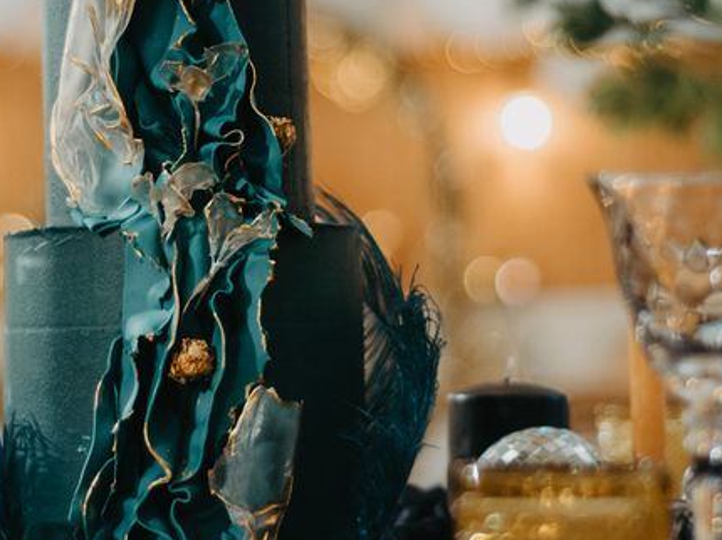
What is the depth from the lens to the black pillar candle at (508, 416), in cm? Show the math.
Opposite edges: (447, 439), (567, 397)
Physical size parallel to the image plane ≈ 8.9 cm
Size in pixels = √((567 - 447)² + (439 - 397)²) = 127 px
Focal length ≈ 1700 px
Depth = focal length · physical size / size in pixels = 1700 · 8.9 / 127 = 119.1 cm
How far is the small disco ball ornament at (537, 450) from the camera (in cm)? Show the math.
Opposite edges: (476, 460), (600, 460)
Physical size parallel to the image plane ≈ 7.3 cm
Size in pixels = 600 - 476 = 124 px
Depth = focal length · physical size / size in pixels = 1700 · 7.3 / 124 = 100.1 cm
